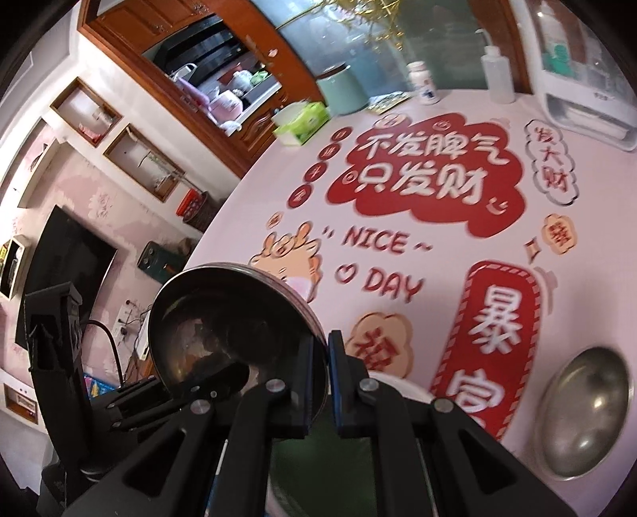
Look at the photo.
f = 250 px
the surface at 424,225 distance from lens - 289 millimetres
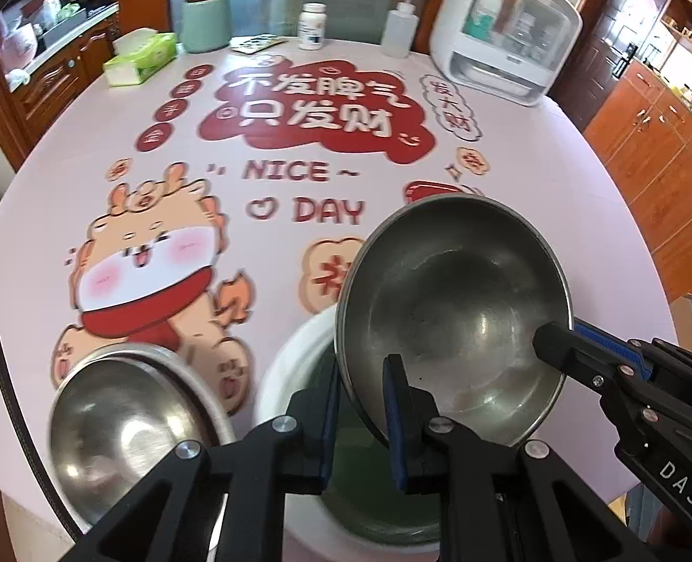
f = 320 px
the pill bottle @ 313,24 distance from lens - 454 millimetres
